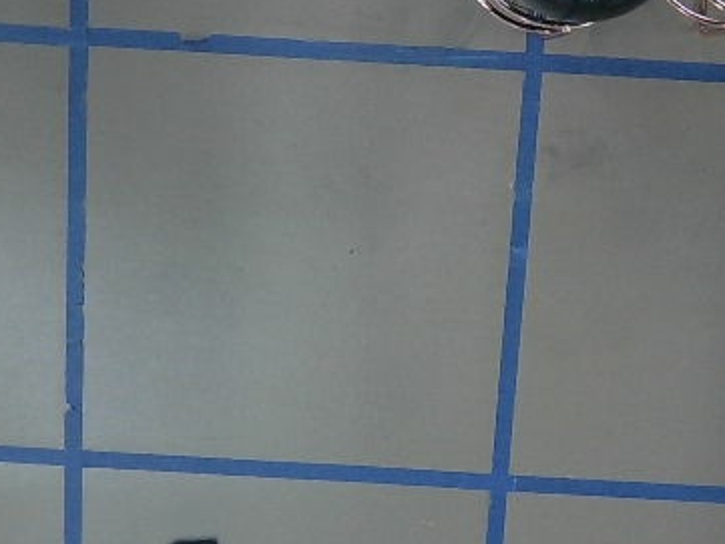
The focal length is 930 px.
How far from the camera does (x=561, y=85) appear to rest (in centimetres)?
48.7

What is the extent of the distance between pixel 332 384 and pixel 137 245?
13.3 cm

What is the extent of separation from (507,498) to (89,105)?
321mm

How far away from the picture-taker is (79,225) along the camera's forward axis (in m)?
0.527

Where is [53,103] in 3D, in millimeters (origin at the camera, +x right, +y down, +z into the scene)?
(-167, -92, 513)

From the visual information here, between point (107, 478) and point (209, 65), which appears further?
point (107, 478)

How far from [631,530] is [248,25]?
359mm

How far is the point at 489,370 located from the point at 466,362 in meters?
0.013

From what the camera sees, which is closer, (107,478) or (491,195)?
(491,195)

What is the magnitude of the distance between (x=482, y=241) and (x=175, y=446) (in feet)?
0.696

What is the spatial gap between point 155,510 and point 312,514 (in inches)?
3.58

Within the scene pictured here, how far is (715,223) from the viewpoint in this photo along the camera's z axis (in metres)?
0.496

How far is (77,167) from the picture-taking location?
1.705 feet

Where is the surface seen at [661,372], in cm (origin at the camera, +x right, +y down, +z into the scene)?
(16.8, 5.7, 51.7)

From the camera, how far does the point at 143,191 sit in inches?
20.45

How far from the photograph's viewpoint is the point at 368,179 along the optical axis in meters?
0.507

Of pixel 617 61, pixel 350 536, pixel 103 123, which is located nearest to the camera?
pixel 617 61

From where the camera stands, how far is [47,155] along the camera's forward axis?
20.45 inches

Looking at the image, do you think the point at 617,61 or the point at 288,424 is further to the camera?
the point at 288,424

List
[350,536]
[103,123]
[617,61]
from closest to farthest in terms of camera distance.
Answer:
[617,61] → [103,123] → [350,536]

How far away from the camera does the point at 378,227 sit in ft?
1.682

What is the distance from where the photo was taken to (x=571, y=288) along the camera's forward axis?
511 millimetres

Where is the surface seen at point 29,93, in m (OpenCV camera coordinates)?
(-0.180, -0.097, 0.513)
